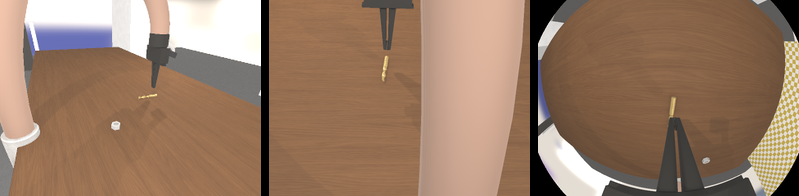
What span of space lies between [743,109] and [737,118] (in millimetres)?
32

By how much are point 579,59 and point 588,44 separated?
57mm

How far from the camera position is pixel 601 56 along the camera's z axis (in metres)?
0.14

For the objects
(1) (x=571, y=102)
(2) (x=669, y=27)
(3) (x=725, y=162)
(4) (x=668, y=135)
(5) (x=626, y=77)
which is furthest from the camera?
(3) (x=725, y=162)

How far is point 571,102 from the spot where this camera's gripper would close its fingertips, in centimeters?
38.9

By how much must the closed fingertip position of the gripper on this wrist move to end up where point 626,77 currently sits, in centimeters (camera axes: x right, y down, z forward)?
(-9.7, -7.8, 2.4)

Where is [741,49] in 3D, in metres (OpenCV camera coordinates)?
(0.168, -0.112, 0.132)

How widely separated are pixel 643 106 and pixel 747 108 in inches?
11.21

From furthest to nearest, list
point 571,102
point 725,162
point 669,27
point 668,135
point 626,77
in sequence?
point 725,162
point 571,102
point 626,77
point 669,27
point 668,135

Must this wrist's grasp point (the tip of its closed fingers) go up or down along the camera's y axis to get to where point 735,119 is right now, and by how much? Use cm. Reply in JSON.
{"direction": "down", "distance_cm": 2.7}

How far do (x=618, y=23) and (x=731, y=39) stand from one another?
249 mm

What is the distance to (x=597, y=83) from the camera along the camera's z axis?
0.17 m

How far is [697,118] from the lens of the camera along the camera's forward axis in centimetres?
19.2

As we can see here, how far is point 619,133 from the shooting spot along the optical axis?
220mm

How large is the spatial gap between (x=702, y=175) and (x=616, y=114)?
0.54 metres

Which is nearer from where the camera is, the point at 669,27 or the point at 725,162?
the point at 669,27

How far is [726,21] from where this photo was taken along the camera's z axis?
11.1cm

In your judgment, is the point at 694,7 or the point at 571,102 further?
the point at 571,102

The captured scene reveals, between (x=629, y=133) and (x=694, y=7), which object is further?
(x=629, y=133)

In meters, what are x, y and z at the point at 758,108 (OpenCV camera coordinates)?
(0.304, 0.035, 0.182)

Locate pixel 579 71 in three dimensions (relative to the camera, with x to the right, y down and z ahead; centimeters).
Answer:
(-26.5, -7.8, 15.5)

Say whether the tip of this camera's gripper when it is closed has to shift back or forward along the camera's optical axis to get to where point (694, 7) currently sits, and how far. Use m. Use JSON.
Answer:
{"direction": "back", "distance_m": 0.033}

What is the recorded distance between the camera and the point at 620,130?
0.21m

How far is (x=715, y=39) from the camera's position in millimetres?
132

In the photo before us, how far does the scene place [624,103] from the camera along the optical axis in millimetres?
184

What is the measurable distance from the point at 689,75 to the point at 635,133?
0.20 metres

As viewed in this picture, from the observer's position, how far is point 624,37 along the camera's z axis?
134 mm
